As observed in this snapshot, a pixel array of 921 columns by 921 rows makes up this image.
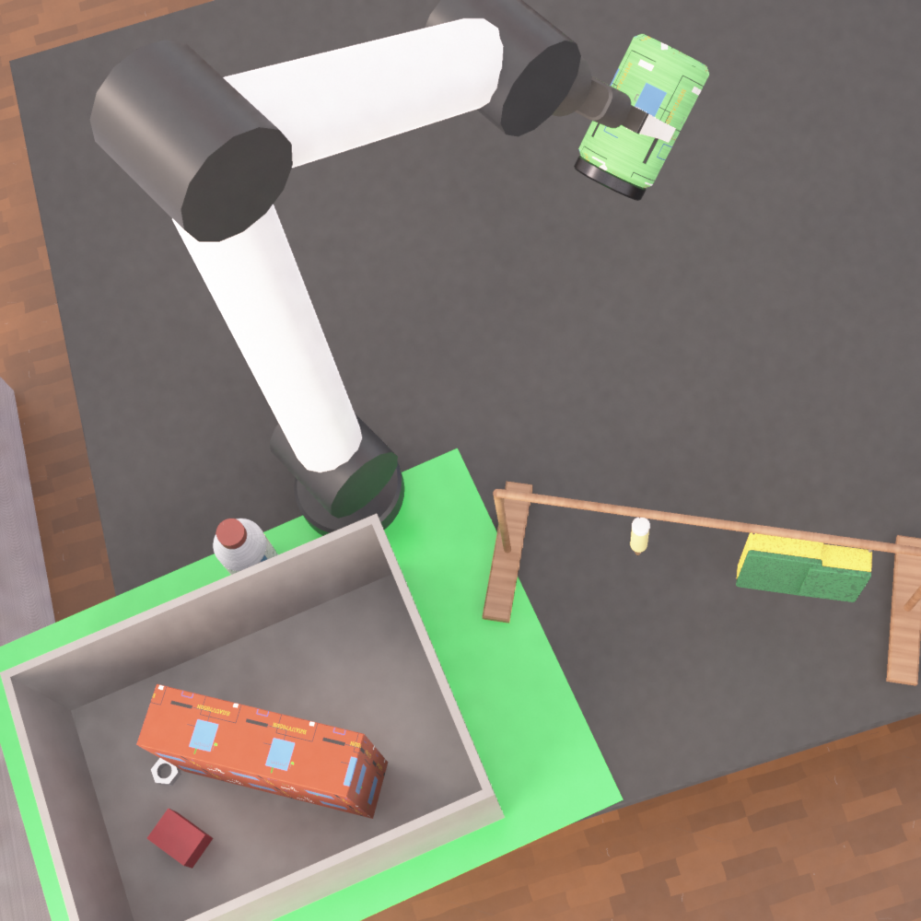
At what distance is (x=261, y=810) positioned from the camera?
1.406 metres

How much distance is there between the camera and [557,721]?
1416 millimetres

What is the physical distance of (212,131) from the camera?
33.59 inches

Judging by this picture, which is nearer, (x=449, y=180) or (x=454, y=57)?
(x=454, y=57)

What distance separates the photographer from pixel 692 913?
2136 millimetres

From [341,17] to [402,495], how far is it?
69.7 centimetres

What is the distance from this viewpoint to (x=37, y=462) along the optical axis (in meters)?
2.535

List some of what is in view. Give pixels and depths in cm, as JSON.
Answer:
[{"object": "jar", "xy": [655, 92], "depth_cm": 133.0}]

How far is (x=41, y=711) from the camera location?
4.472 ft

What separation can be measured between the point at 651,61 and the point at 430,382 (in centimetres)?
45.4

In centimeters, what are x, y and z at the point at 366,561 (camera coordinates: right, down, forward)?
(-10.0, 10.7, 142.2)

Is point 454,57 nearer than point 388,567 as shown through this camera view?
Yes

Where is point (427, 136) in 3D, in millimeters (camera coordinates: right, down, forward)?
(-42, -413, 1707)

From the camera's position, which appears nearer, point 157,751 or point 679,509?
point 157,751

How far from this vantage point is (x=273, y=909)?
4.276 ft

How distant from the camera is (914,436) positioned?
150.0 cm

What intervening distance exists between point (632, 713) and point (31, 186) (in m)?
1.919

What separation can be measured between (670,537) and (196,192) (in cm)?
78.1
